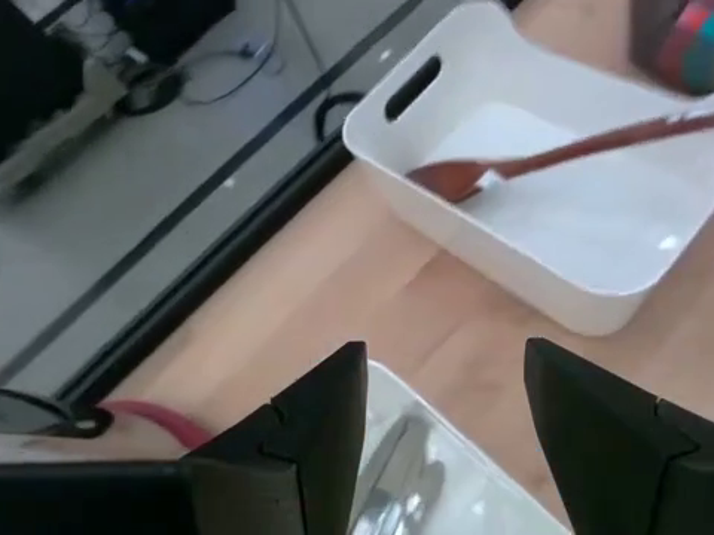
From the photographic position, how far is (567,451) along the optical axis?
0.265 ft

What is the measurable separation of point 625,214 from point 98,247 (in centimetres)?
191.5

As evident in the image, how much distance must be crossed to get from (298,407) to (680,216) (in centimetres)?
29.0

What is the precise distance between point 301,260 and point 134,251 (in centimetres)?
159.2

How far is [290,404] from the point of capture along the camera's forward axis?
0.246 feet

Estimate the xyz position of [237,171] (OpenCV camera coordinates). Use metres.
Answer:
(-0.422, -0.342, 1.763)

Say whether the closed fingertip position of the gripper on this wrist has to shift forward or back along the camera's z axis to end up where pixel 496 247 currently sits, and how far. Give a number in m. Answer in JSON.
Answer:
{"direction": "forward", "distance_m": 0.126}

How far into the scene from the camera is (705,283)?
25.4 cm

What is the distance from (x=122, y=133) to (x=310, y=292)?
6.929 feet

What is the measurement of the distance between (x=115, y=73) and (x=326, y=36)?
88.5 centimetres

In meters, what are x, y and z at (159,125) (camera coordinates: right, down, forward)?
(-0.808, -0.586, 2.059)

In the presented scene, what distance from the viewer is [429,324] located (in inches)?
11.90

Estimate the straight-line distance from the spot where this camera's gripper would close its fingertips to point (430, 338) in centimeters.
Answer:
19.3

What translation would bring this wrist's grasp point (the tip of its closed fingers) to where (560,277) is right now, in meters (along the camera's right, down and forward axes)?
(0.070, -0.016, 0.096)

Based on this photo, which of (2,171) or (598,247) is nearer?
(598,247)

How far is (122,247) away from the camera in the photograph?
1.80 m

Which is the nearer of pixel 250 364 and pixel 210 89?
pixel 250 364

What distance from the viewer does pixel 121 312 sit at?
1.67 m

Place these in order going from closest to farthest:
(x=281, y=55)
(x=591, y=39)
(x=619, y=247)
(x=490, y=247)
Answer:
(x=490, y=247)
(x=619, y=247)
(x=591, y=39)
(x=281, y=55)

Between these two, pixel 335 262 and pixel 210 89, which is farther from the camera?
pixel 210 89

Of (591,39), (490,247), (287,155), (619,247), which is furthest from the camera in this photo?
(287,155)

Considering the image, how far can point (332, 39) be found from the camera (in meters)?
1.93

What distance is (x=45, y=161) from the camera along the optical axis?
220.1 cm

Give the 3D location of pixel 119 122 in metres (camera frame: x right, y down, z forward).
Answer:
(-1.024, -0.630, 2.178)

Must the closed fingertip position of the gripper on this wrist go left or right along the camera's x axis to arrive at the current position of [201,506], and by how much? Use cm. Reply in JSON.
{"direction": "left", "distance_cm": 3.1}

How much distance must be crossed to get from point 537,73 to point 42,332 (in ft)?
6.28

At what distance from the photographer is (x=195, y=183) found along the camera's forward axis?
1.81 metres
